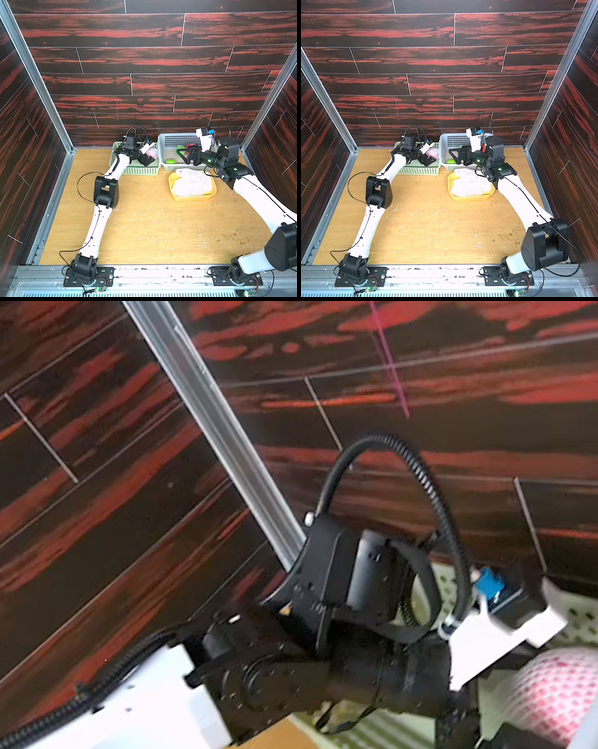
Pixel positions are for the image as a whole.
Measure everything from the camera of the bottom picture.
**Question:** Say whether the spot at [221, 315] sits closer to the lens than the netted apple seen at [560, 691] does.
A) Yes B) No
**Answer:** B

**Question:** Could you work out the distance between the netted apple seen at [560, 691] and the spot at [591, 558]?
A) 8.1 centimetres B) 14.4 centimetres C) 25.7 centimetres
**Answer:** B

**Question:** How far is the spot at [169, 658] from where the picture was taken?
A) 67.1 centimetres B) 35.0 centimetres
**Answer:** B

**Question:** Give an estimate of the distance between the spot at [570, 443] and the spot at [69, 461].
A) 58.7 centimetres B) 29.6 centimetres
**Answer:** A

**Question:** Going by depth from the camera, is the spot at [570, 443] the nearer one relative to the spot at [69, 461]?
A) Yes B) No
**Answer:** A

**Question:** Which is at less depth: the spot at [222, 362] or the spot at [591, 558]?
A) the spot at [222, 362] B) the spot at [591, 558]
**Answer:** B

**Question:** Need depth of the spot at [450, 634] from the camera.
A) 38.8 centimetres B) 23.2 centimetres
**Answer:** A

